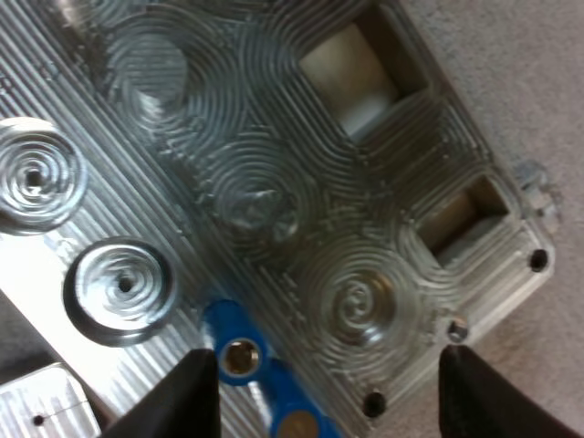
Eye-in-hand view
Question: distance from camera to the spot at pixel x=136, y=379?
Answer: About 0.207 m

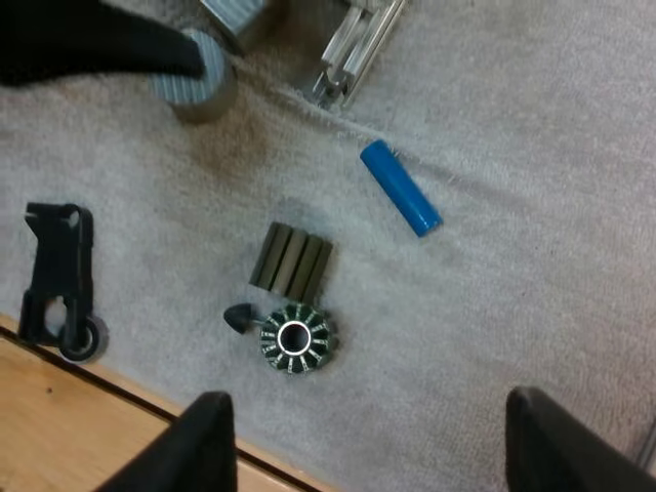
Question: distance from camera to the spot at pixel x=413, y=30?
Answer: About 0.409 m

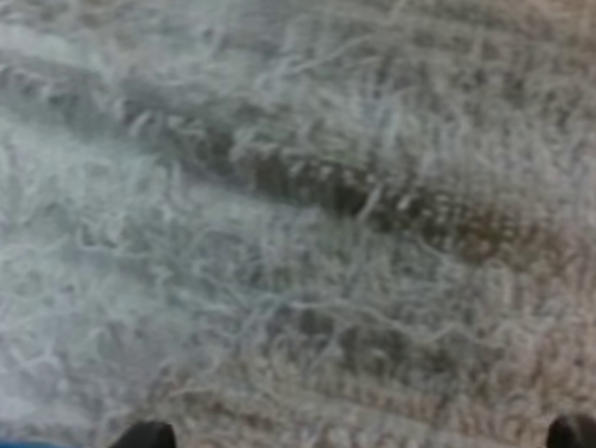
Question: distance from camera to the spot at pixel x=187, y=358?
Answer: About 0.137 m

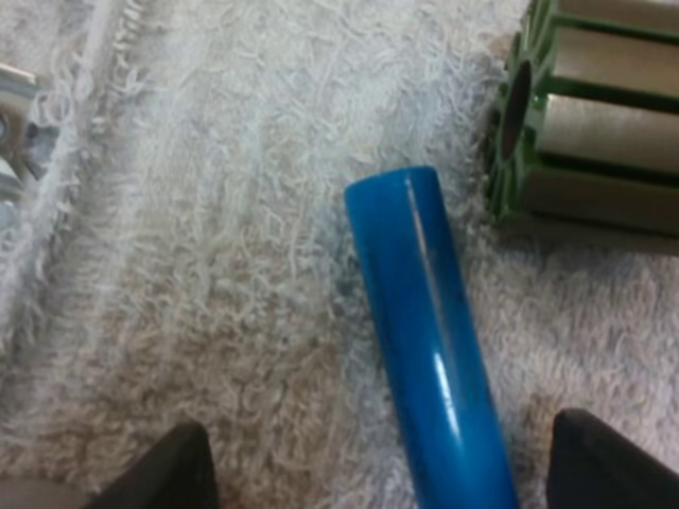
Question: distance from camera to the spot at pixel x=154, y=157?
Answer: About 0.128 m

